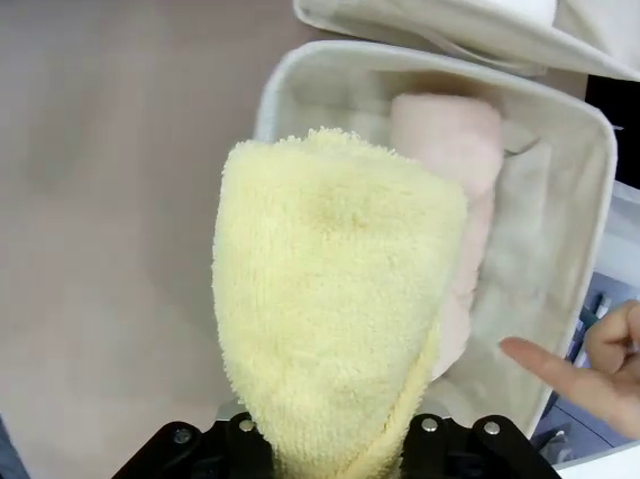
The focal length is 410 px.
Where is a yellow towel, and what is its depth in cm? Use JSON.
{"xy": [334, 314], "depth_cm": 10.0}
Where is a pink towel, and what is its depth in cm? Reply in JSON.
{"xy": [458, 153], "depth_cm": 23.0}
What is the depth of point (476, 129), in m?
0.22
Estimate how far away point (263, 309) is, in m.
0.10
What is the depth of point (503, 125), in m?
0.28
